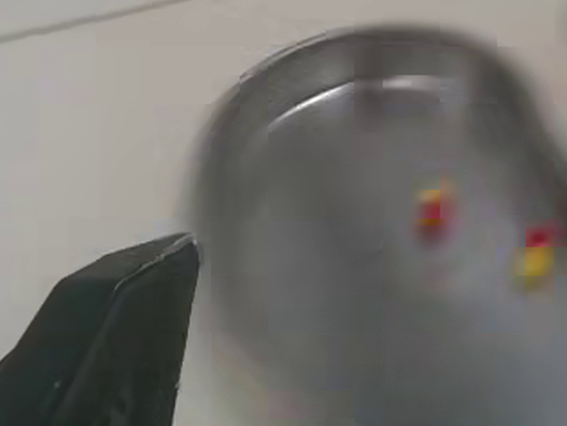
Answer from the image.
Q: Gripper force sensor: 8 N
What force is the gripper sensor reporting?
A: 8 N
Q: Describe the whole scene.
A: A round, shiny grey metal container sits on a pale surface, with two small red-and-yellow objects inside it. A dark gripper finger reaches in from the lower left. Much of the picture is blurred, and the container runs out of the frame.
Q: Along the viewing direction, how far away is the red-yellow capsules at pixel (431, 208) in millimeters? No need to be exact.
A: 218 mm
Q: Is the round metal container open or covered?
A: The metal container is open, with its inside in view.
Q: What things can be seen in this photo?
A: A metal bowl or pan, two small red-and-yellow objects, a dark gripper finger, a pale surface
Q: The red-yellow capsules at pixel (431, 208) and point (254, 172): distance in millimeters? No need to be exact.
A: 62 mm
Q: Point (417, 58) is how far from point (473, 185) in millimeters? No need to be exact.
A: 54 mm
